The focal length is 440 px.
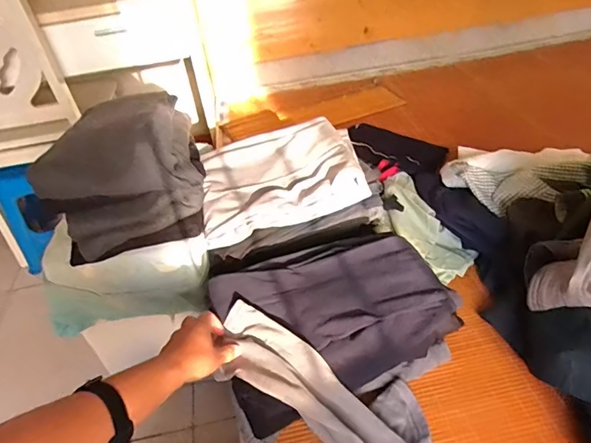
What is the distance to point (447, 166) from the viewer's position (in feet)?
3.29

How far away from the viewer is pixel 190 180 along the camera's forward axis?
0.77 metres

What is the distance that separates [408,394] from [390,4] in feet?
4.64

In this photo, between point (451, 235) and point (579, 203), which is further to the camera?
point (451, 235)

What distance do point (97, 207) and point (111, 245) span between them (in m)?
0.08

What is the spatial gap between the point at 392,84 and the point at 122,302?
1178 mm

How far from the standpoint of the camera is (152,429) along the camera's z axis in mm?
1024

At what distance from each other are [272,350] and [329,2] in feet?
4.34

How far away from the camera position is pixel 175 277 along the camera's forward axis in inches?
33.79

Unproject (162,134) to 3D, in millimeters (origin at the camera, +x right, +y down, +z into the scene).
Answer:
(-224, -146, 740)

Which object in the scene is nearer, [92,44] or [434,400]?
[434,400]

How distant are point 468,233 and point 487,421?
387 millimetres

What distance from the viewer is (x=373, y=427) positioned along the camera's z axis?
604mm

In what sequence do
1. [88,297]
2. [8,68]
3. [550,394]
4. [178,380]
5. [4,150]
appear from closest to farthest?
1. [178,380]
2. [550,394]
3. [88,297]
4. [8,68]
5. [4,150]

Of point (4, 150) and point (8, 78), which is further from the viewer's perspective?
point (4, 150)

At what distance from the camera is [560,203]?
838 millimetres

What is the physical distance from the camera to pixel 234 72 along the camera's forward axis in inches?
69.53

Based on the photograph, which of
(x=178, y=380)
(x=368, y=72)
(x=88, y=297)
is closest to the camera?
(x=178, y=380)

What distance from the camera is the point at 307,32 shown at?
1.60m

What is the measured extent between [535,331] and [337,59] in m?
1.31

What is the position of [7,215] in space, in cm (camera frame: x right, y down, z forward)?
(-96.3, -2.0, 147.3)

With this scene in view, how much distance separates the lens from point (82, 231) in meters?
0.81

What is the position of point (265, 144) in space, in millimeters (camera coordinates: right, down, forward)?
(-70, -178, 1019)
